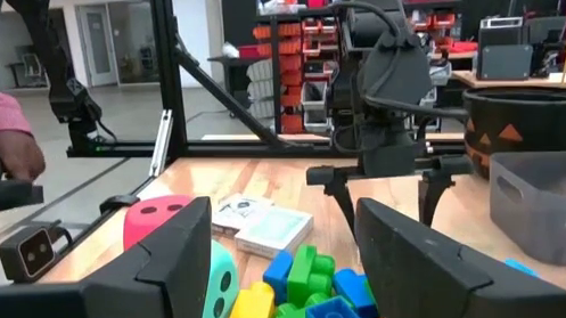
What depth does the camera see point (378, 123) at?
380 millimeters.
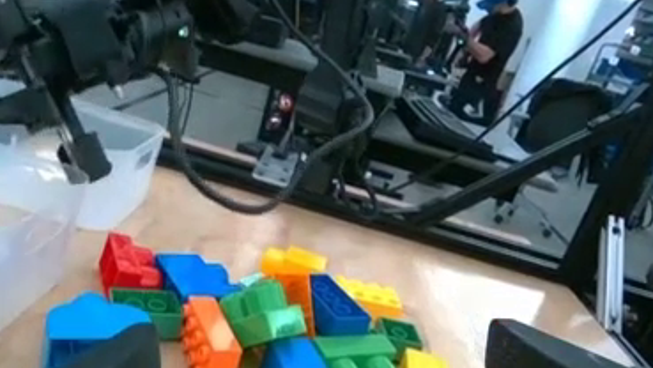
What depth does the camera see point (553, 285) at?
755 millimeters.
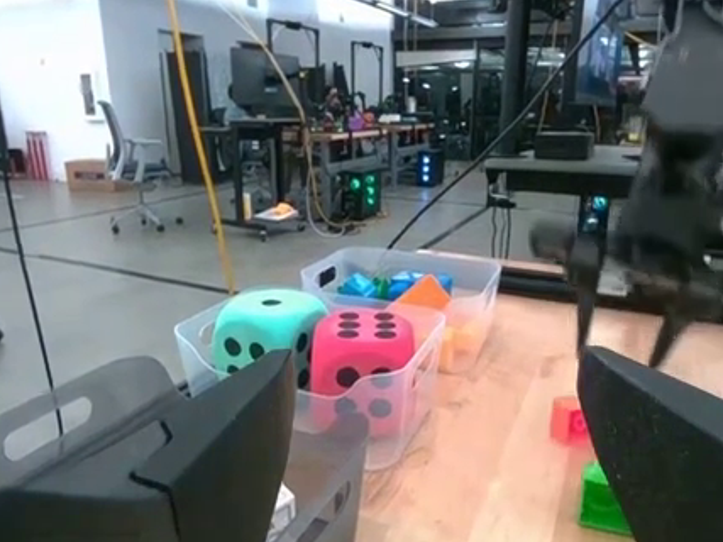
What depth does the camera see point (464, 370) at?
536 millimeters.
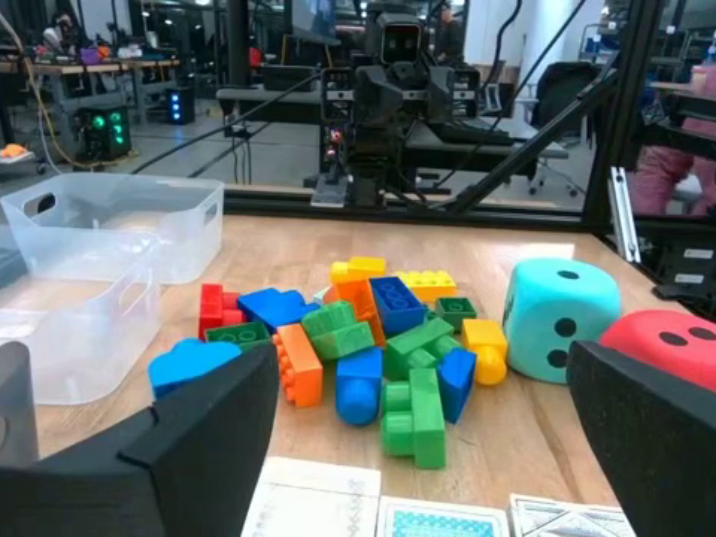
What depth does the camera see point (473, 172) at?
1026 millimeters.
